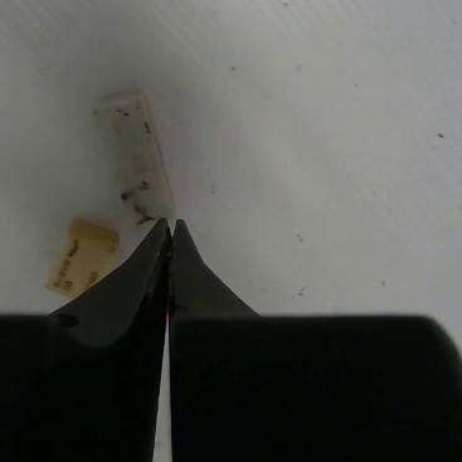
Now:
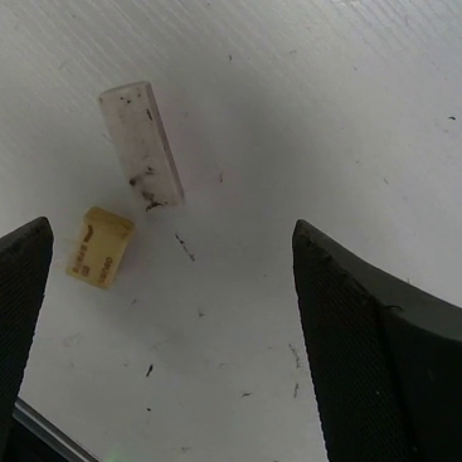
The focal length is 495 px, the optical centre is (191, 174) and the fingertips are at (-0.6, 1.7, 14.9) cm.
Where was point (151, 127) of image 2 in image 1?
[149, 141]
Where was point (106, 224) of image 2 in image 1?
[92, 239]
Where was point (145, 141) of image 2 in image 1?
[141, 155]
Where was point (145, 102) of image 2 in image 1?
[144, 115]
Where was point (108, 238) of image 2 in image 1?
[95, 253]
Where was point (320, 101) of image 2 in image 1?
[319, 116]
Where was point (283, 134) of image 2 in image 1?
[281, 147]
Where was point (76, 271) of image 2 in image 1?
[57, 285]
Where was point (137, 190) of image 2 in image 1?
[129, 205]
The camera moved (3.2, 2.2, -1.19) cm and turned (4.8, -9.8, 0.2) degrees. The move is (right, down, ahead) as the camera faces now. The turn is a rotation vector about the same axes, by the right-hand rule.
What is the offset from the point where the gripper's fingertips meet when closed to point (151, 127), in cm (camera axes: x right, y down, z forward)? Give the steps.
In image 1: (149, 141)
Lens distortion: small
Corrected for the turn = (149, 141) rotated by (-4.8, 9.8, -0.2) degrees = (234, 183)
Shift in x = 234 - 151 = 83 px
Pixels from centre = 234 - 191 = 43 px
Depth = (focal length * move right - pixels from centre * move ahead) / shift = (495 * 3.2 - 43 * (-1.19)) / 83 = (1584 - (-51.17)) / 83 = 1635.17 / 83 = 19.7 cm
Right of the camera = (x - centre x) * depth / focal length = (151 - 191) * 19.7 / 495 = -1.6 cm
Down from the camera = (y - centre y) * depth / focal length = (127 - 174) * 19.7 / 495 = -1.9 cm
Offset = (right, down, depth) - fingertips = (-1.6, -1.9, 19.7) - (-0.6, 1.7, 14.9) = (-1.0, -3.6, 4.8) cm
Between the fingers? no
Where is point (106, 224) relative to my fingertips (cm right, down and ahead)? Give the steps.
In image 1: (92, 239)
Lens distortion: small
Corrected for the turn = (92, 239) rotated by (-4.8, 9.8, -0.2) degrees = (177, 280)
Shift in x = 177 - 106 = 71 px
Pixels from centre = 177 - 191 = -14 px
Depth = (focal length * move right - pixels from centre * move ahead) / shift = (495 * 3.2 - (-14) * (-1.19)) / 71 = (1584 - 16.66) / 71 = 1567.34 / 71 = 22.1 cm
Right of the camera = (x - centre x) * depth / focal length = (106 - 191) * 22.1 / 495 = -3.8 cm
Down from the camera = (y - centre y) * depth / focal length = (224 - 174) * 22.1 / 495 = 2.2 cm
Offset = (right, down, depth) - fingertips = (-3.8, 2.2, 22.1) - (-0.6, 1.7, 14.9) = (-3.2, 0.5, 7.2) cm
Between the fingers? no
